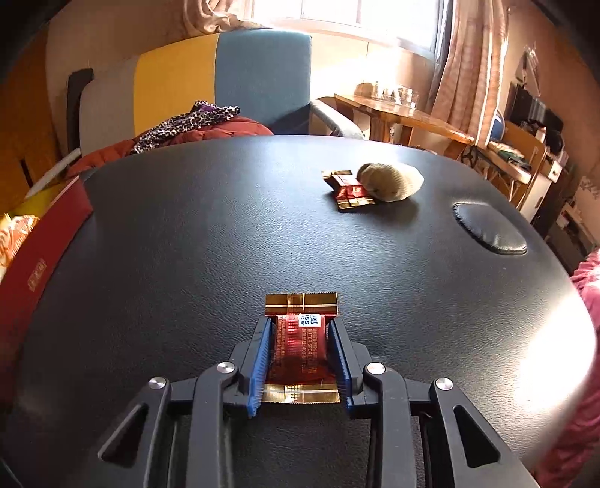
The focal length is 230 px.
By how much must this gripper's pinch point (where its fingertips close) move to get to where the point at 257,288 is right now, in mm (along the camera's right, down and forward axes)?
(-30, -20, 24)

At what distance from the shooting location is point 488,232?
9.14 inches

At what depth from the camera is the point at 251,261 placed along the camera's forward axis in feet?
0.56

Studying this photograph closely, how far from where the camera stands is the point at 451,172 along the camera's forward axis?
36.2 cm

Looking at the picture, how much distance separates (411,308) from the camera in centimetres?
14.8

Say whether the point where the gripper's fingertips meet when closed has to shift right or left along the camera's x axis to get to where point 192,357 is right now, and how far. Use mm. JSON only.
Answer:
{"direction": "left", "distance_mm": 63}

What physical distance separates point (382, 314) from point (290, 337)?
7.0cm

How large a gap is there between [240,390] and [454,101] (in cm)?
155.5

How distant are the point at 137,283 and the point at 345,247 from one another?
0.559ft

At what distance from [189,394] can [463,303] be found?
0.19m

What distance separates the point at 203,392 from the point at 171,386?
0.70 inches

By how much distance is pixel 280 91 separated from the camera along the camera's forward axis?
2.325 feet

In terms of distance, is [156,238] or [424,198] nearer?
[156,238]

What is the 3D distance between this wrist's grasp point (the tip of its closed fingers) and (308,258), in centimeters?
6.2

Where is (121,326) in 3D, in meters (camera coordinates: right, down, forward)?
(-0.123, 0.043, 0.121)

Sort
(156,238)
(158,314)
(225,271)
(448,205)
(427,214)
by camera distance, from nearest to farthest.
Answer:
(158,314) < (225,271) < (156,238) < (427,214) < (448,205)

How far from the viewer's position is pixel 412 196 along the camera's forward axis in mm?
264

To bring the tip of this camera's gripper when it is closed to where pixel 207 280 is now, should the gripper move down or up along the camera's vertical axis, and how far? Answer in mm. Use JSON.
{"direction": "up", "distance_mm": 24}

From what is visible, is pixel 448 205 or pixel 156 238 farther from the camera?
pixel 448 205

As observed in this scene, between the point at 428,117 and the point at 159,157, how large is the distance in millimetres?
1096

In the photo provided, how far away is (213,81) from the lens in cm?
63.5

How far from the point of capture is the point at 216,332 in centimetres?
12.8

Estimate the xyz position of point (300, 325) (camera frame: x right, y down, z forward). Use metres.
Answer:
(0.001, 0.030, 0.112)

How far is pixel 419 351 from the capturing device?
125mm

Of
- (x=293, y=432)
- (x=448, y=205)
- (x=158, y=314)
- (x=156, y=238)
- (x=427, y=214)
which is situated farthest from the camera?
(x=448, y=205)

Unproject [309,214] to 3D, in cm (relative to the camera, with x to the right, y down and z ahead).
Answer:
(0.9, -4.6, 21.4)
